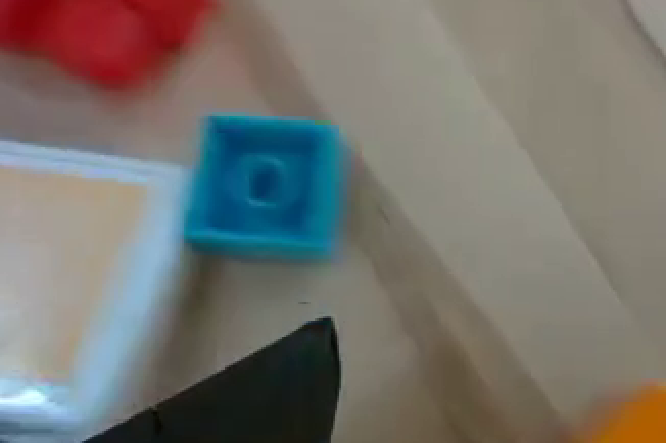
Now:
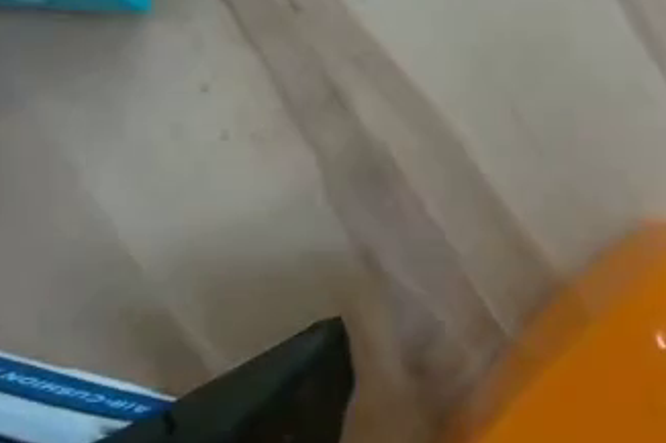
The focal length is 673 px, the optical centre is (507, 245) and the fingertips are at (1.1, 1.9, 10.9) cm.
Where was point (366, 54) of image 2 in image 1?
[450, 288]
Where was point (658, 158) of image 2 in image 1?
[624, 350]
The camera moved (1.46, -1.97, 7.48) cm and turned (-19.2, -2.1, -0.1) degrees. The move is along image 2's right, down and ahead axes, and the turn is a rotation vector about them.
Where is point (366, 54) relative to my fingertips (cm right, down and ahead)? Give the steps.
In image 1: (450, 288)
Lens distortion: small
Without the rotation = (450, 288) rotated by (19.2, 2.1, 0.1) degrees = (474, 58)
Parallax in x = 474 - 366 = 108 px
Pixels from centre = 474 - 507 = -33 px
Depth = (focal length * move right - pixels from centre * move ahead) / parallax = (673 * 1.46 - (-33) * 7.48) / 108 = (982.58 - (-246.84)) / 108 = 1229.42 / 108 = 11.4 cm
Right of the camera = (x - centre x) * depth / focal length = (366 - 507) * 11.4 / 673 = -2.4 cm
Down from the camera = (y - centre y) * depth / focal length = (54 - 245) * 11.4 / 673 = -3.2 cm
From the fingertips = (right, down, depth) - fingertips = (-2.4, -3.2, 11.4) - (1.1, 1.9, 10.9) = (-3.5, -5.1, 0.5) cm
Between the fingers? no
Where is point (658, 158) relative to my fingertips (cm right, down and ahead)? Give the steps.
In image 1: (624, 350)
Lens distortion: small
Without the rotation = (624, 350) rotated by (19.2, 2.1, 0.1) degrees = (650, 122)
Parallax in y = 122 - 158 = -36 px
Pixels from centre = 122 - 245 = -123 px
Depth = (focal length * move down - pixels from centre * move ahead) / parallax = (673 * (-1.97) - (-123) * 7.48) / (-36) = (-1325.81 - (-920.04)) / (-36) = -405.77 / (-36) = 11.3 cm
Right of the camera = (x - centre x) * depth / focal length = (658 - 507) * 11.3 / 673 = 2.5 cm
Down from the camera = (y - centre y) * depth / focal length = (158 - 245) * 11.3 / 673 = -1.5 cm
From the fingertips = (right, down, depth) - fingertips = (2.5, -1.5, 11.3) - (1.1, 1.9, 10.9) = (1.4, -3.4, 0.4) cm
Between the fingers? no
